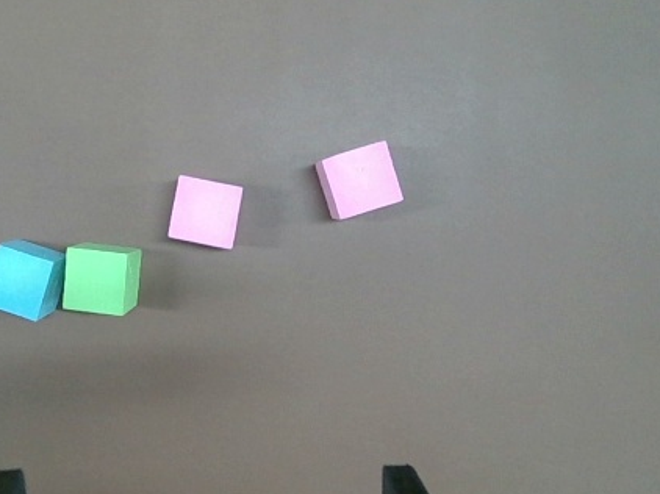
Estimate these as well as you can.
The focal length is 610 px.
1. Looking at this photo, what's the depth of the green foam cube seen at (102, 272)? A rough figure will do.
The green foam cube seen at (102, 272) appears at a camera distance of 572 mm.
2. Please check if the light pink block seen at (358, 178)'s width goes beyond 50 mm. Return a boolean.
true
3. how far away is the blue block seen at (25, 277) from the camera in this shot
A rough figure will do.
Measured from the camera, the blue block seen at (25, 277) is 577 mm away.
